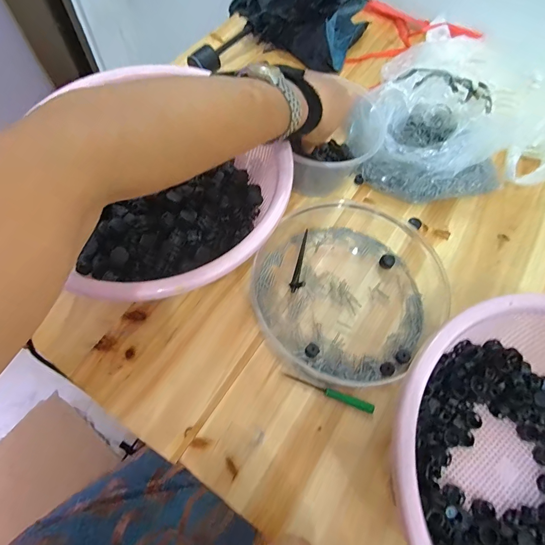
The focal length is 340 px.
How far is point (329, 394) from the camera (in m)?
0.338
